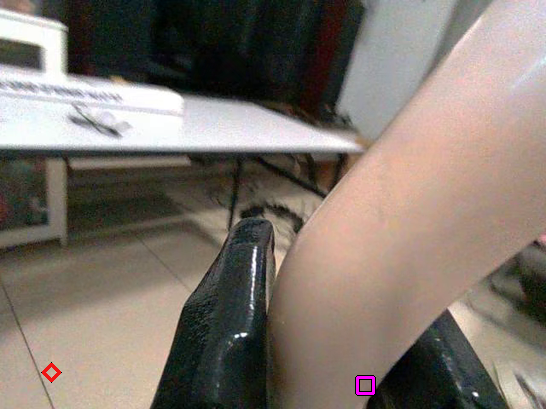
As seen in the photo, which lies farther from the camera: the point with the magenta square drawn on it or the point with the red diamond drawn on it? The point with the red diamond drawn on it.
